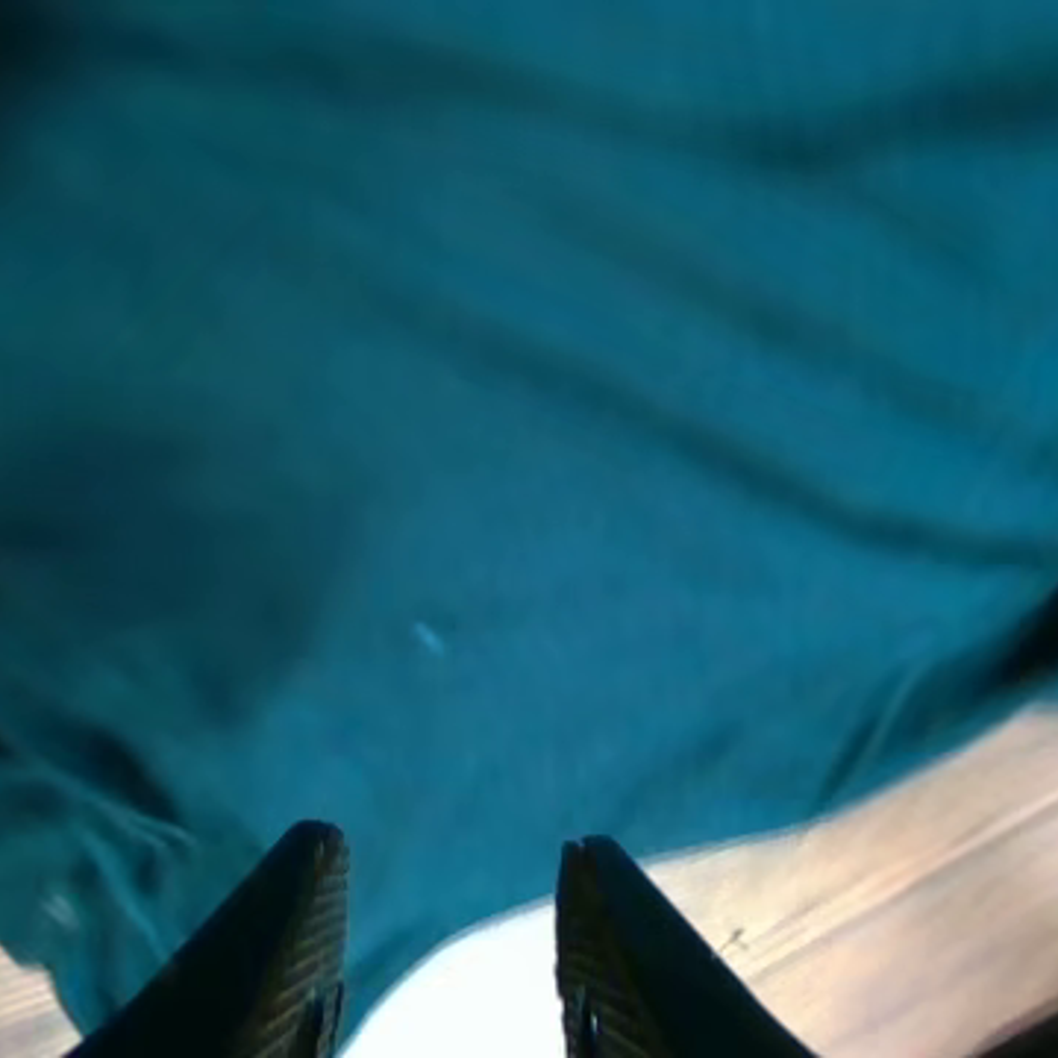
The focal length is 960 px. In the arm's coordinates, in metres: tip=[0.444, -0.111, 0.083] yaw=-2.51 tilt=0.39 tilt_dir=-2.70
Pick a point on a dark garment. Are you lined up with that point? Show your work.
Dark garment: pixel (504, 412)
Going straight down, the gripper lands at: (262, 480)
Offset right in the picture ≈ 0.046 m
Offset up in the picture ≈ 0.006 m
Picture right, in the arm's axes = (cos(yaw), sin(yaw)) = (cos(-2.51), sin(-2.51)) = (-0.807, -0.590)
Picture up, in the arm's axes = (-sin(yaw), cos(yaw)) = (0.590, -0.807)
Move = offset right · picture right + offset up · picture up = 0.046 · (-0.807, -0.590) + 0.006 · (0.590, -0.807) = (-0.034, -0.032) m
New position = tip + move = (0.444, -0.111) + (-0.034, -0.032) = (0.410, -0.143) m
Length of the move = √((-0.034)² + (-0.032)²) = 0.047 m
Lined up (within 0.02 m)? 0.047 ≥ 0.02, so no
